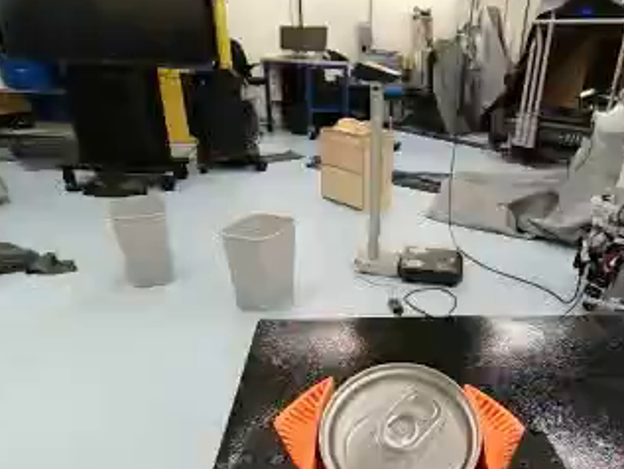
Which has the larger depth value, the surface at 310,75 or the surface at 103,272? Tell me briefly. Answer: Farther: the surface at 310,75
Looking at this photo, would you say the surface at 12,0 is nearer to the camera than the surface at 502,56? Yes or no? Answer: Yes
Say the depth of the surface at 103,81. Give it in metres. Tell me briefly. Answer: Roughly 4.15 meters from the viewpoint.
what depth is the surface at 331,52 at
Give it in metres. Tell me briefly. Answer: About 7.27 meters.
what is distance of the surface at 437,103 to the camera
Give it in metres. Tell me briefly. Answer: Roughly 7.66 meters.
If you measured straight from the surface at 310,75 to the surface at 502,56 with a ruler, what would you get in metres? Tell me briefly. Answer: Somewhere around 2.91 meters.
Say how far the surface at 12,0 is from the surface at 103,81. Give it in metres. Tell me briefly. Answer: They're about 0.69 meters apart.
